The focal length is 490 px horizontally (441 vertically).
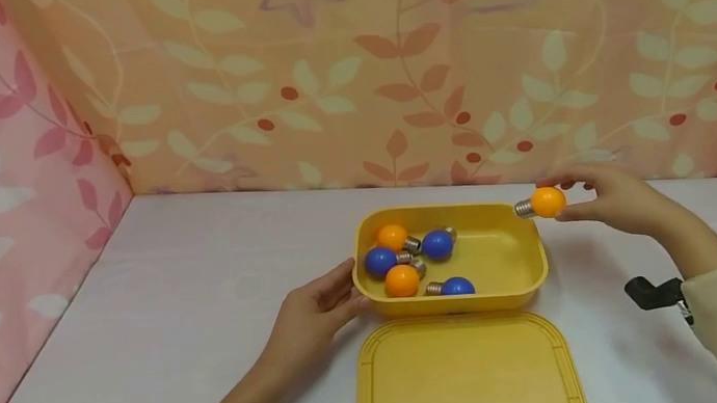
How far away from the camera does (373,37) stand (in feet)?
1.968

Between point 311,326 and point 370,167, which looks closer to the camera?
point 311,326

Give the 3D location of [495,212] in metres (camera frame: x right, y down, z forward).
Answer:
(0.221, 0.020, 0.764)

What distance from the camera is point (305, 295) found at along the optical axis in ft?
1.875

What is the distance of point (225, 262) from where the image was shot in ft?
2.449

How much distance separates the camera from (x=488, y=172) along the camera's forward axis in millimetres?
788

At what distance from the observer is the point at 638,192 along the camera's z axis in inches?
18.39

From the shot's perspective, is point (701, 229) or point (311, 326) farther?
point (311, 326)

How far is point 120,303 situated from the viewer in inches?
27.56

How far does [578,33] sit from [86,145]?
69.3 cm

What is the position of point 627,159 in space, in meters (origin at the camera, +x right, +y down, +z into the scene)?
(0.436, -0.072, 0.734)

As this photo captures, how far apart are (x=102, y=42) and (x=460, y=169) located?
1.726ft

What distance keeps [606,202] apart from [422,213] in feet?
1.073

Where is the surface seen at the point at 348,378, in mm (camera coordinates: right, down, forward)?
(-8, 219, 583)

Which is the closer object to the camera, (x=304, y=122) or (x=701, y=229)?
(x=701, y=229)

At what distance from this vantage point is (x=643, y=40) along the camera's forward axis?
57.1cm

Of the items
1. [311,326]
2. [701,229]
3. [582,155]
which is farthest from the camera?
[582,155]

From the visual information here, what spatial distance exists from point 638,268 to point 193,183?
2.297 ft

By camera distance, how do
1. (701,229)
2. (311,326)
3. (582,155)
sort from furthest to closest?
(582,155) > (311,326) > (701,229)

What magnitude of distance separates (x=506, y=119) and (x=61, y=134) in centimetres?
60.1

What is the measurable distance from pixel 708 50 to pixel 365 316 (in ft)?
1.960

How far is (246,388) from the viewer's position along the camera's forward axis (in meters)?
0.518

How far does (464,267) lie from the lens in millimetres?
669
